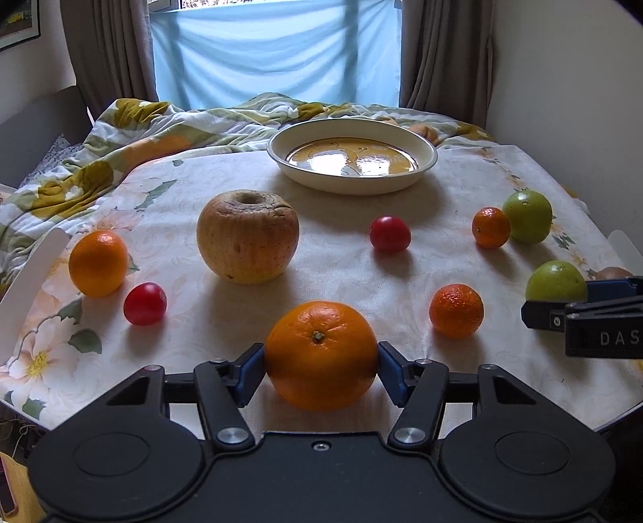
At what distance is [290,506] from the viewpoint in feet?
0.137

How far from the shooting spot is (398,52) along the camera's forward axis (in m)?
1.163

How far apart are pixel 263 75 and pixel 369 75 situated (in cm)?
54.7

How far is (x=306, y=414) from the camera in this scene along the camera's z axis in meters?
0.147

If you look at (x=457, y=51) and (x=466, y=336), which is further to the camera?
(x=457, y=51)

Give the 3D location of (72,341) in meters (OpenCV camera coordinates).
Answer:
(-0.196, 0.047, 0.172)

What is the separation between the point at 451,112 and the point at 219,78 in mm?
1202

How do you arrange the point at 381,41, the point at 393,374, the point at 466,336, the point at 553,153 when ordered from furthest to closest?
the point at 381,41, the point at 553,153, the point at 466,336, the point at 393,374

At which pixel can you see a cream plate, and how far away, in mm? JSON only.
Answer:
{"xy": [353, 183], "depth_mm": 258}

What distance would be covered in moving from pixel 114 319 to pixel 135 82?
1.511 m

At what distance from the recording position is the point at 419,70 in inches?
43.46

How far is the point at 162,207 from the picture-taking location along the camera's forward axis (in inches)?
11.47

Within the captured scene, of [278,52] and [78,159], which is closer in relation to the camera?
[78,159]

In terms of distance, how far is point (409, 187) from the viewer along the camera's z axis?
0.305m

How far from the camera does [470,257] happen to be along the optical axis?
23.0 centimetres

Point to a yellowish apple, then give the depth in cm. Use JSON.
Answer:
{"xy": [247, 235], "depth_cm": 17.1}

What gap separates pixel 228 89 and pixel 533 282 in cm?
161.6

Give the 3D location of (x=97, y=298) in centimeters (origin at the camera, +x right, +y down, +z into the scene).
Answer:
(-18.9, 1.5, 20.2)

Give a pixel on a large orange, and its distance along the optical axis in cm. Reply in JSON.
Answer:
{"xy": [320, 354], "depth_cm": 12.5}

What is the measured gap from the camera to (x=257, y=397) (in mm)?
153
